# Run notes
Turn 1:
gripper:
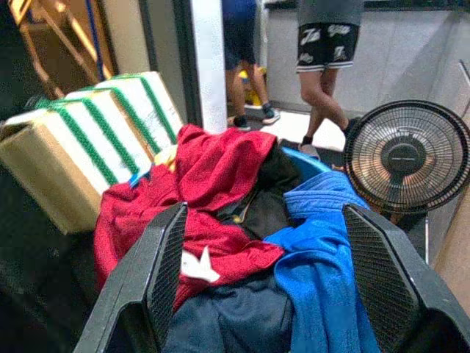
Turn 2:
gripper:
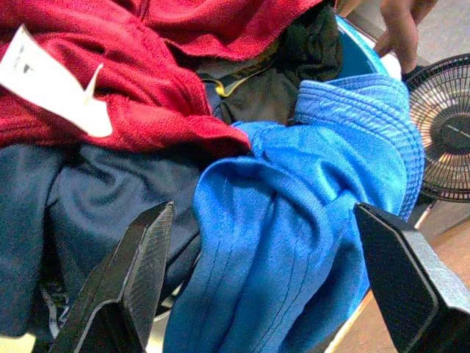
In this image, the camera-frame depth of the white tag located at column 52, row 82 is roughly 4.5 inches.
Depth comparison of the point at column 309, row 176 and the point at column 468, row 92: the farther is the point at column 468, row 92.
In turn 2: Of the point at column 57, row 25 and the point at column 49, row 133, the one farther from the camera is the point at column 57, row 25.
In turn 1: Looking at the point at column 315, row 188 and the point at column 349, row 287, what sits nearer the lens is the point at column 349, row 287.
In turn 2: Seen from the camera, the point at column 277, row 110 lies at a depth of 11.6 inches.
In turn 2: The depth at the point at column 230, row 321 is 4.9 inches.
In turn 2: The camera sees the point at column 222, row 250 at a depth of 4.6 inches.
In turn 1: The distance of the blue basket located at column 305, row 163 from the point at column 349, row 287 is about 8.7 inches.
